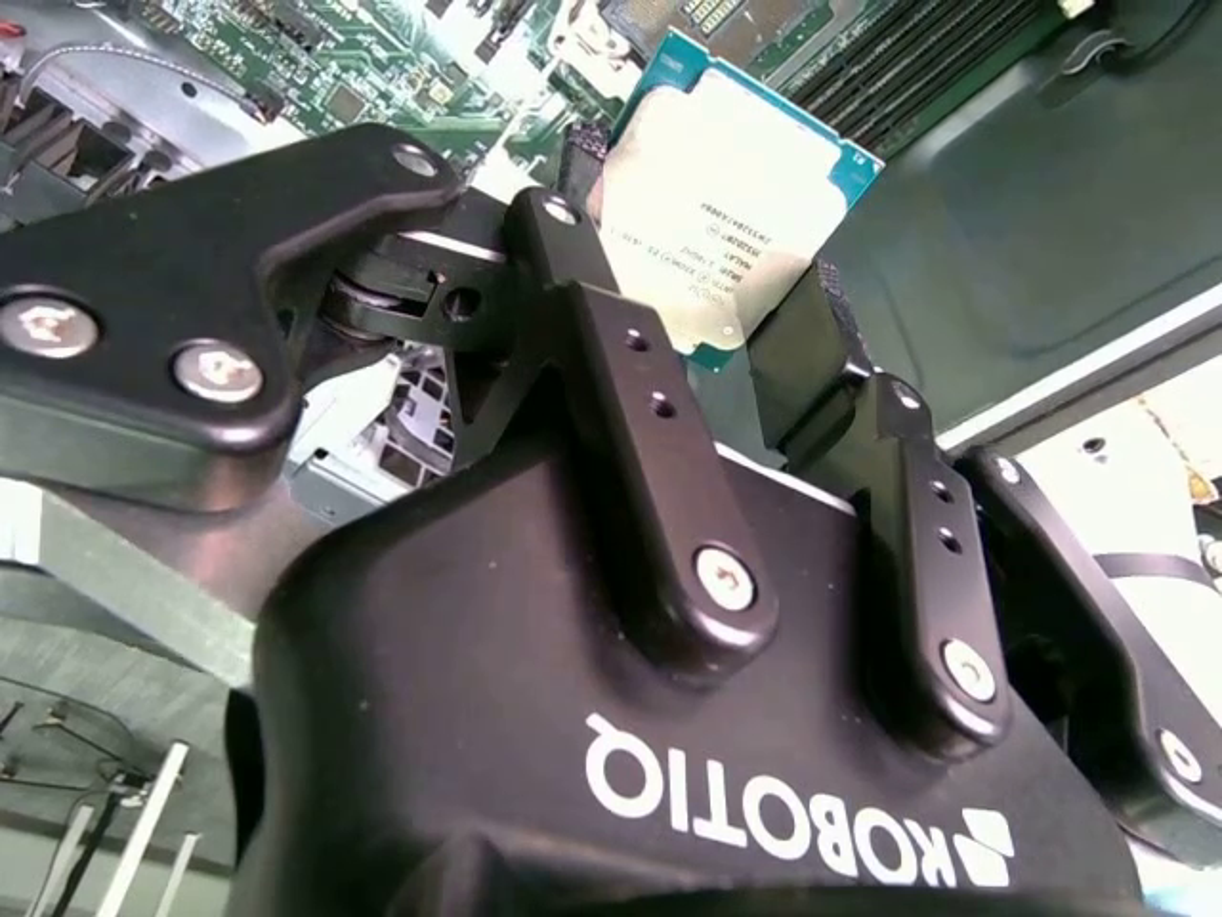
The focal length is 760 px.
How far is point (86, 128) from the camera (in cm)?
24.9
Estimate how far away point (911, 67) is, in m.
0.268
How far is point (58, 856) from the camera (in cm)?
269.0
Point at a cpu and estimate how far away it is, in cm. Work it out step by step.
Pixel: (739, 188)
Edge pixels: (610, 146), (802, 270)
Apparent size = sqrt((802 - 610)^2 + (270 - 146)^2) = 229 px
True size: about 4.0 cm
Depth = focal length * true size / apparent size = 760 * 4.0 / 229 = 13.3 cm
